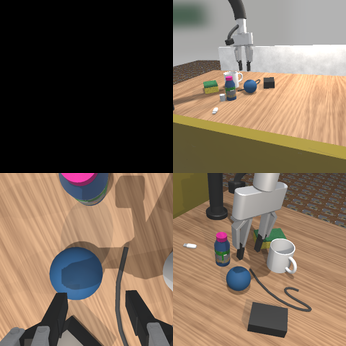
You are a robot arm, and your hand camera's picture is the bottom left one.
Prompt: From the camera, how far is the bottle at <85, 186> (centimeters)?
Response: ~13.9 cm

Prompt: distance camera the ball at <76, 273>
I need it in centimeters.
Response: ~18.1 cm

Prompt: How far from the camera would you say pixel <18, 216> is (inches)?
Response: ~9.5 in

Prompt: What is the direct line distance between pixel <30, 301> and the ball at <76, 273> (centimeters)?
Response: ~12.6 cm

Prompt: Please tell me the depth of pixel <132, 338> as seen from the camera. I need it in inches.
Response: ~10.4 in

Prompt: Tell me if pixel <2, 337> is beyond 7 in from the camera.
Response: yes

